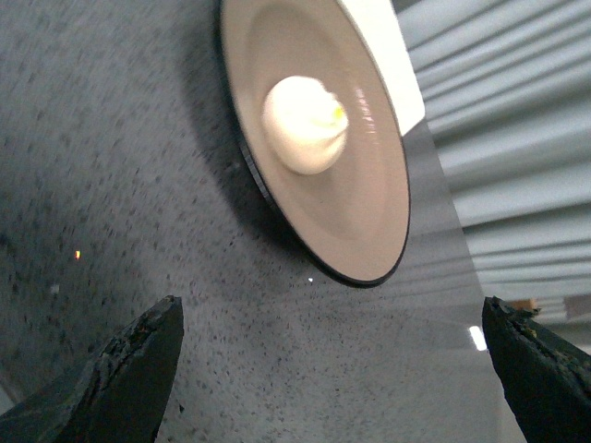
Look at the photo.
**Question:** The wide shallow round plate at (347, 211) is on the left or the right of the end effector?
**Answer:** right

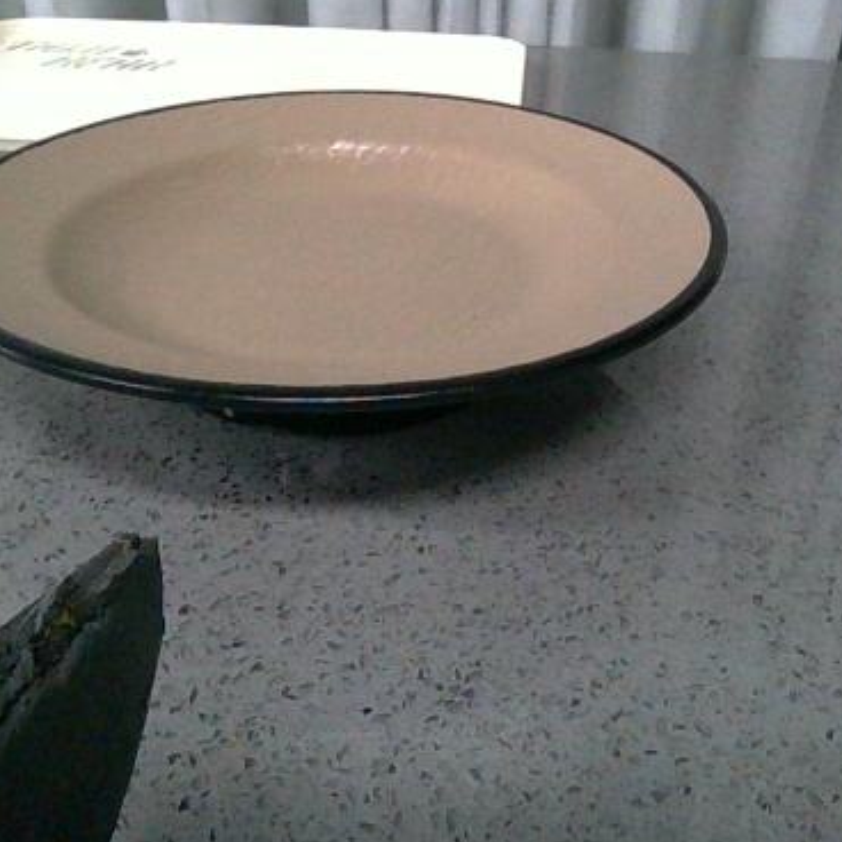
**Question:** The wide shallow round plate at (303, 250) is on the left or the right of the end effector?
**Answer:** left

